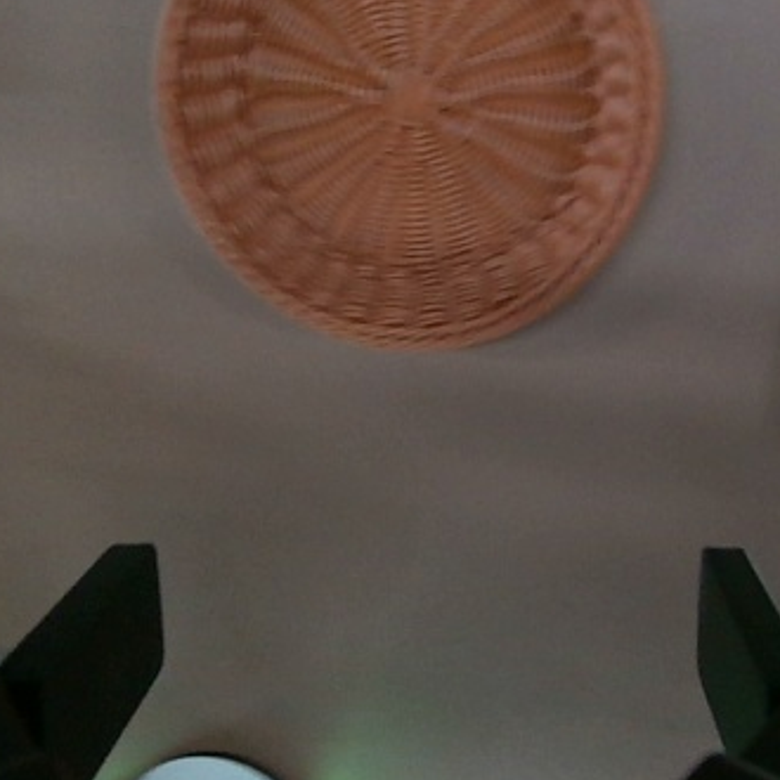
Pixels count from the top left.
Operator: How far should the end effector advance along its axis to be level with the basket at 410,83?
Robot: Approx. 41.9 cm.
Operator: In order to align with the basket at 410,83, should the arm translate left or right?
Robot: Left for the basket at 410,83.
